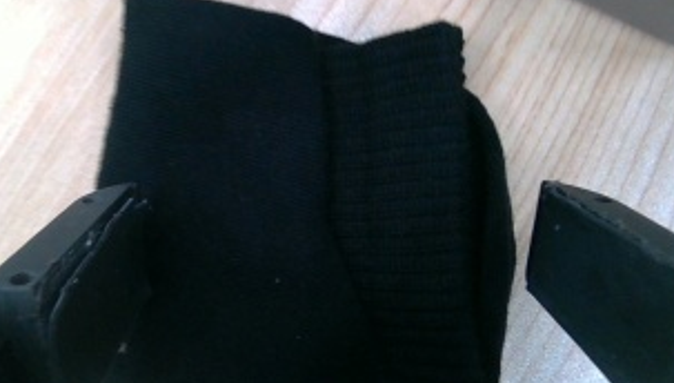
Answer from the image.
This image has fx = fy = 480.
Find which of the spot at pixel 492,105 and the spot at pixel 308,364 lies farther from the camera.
the spot at pixel 492,105

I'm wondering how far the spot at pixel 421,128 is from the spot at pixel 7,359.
3.1 in

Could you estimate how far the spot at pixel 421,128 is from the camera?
3.8 in

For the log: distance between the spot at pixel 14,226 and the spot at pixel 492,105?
5.3 in

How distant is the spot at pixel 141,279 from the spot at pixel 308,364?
1.3 in

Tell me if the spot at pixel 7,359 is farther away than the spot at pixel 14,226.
no

